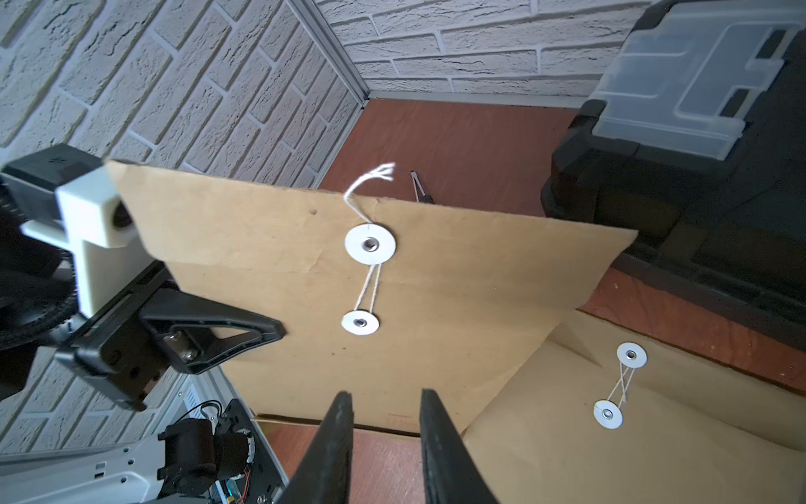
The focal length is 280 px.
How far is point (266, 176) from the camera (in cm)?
67.2
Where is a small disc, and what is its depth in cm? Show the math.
Location: (359, 321)
Edge pixels: (341, 322), (379, 322)
Span in the image = 379 - 341 = 38 px
Real span ≈ 2.4 cm
Distance = focal length * real span / span in the image = 280 * 2.4 / 38 = 17.7 cm
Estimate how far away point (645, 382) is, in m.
0.287
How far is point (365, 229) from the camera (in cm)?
13.0
